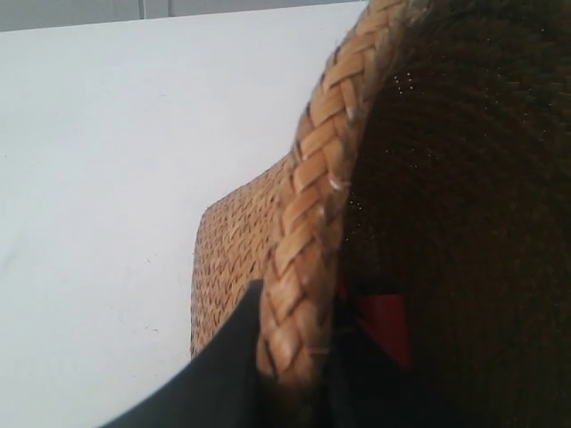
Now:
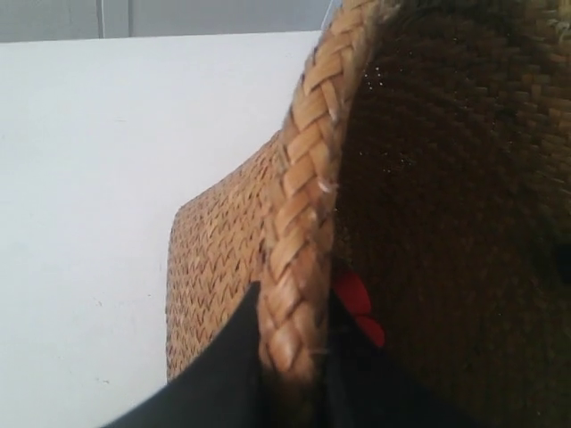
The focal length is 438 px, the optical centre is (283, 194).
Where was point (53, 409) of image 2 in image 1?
[112, 356]
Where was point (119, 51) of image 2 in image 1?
[160, 30]
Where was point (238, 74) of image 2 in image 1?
[274, 47]
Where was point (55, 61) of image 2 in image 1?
[101, 42]
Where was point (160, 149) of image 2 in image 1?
[200, 121]
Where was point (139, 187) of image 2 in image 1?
[182, 157]
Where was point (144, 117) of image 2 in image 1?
[184, 91]
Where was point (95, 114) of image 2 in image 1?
[140, 90]
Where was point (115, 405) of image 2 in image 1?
[168, 353]
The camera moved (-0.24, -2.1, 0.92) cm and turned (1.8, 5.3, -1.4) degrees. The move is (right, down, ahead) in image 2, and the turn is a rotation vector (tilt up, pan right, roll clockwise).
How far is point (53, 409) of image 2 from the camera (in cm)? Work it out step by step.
In image 1: (112, 356)
Lens distortion: small
Corrected for the turn = (112, 356) rotated by (-1.8, -5.3, 1.4) degrees = (57, 374)
Parallax in y = 374 − 409 = -35 px
Pixels from centre = 374 − 194 = 180 px
Depth = (focal length × move down − pixels from centre × move ahead) ÷ parallax = (438 × (-2.1) − 180 × 0.92) ÷ (-35) = (-919.8 − 165.6) ÷ (-35) = -1085.4 ÷ (-35) = 31.0 cm
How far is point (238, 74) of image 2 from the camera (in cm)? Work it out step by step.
In image 1: (274, 47)
Lens distortion: small
Corrected for the turn = (274, 47) rotated by (-1.8, -5.3, 1.4) degrees = (237, 61)
Parallax in y = 61 − 74 = -13 px
Pixels from centre = 61 − 194 = -133 px
Depth = (focal length × move down − pixels from centre × move ahead) ÷ parallax = (438 × (-2.1) − (-133) × 0.92) ÷ (-13) = (-919.8 − (-122.36)) ÷ (-13) = -797.44 ÷ (-13) = 61.3 cm
